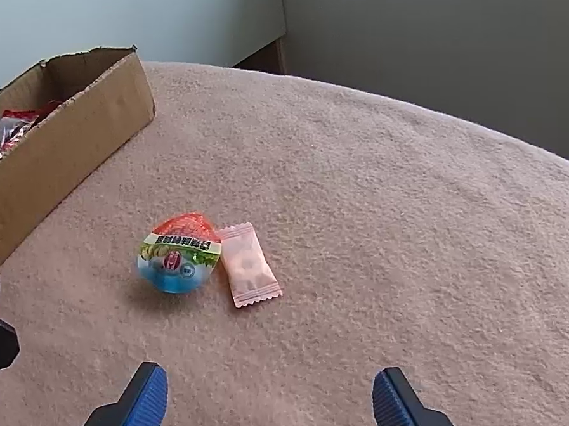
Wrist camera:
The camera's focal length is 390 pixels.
Is there more horizontal room between the cardboard box located at column 104, row 89 and the right edge of the photo than between it and the left edge? Answer: yes
To get rid of the part of the cardboard box located at column 104, row 89 with a single half-width crop, which side should I cut away, right or left? Answer: left
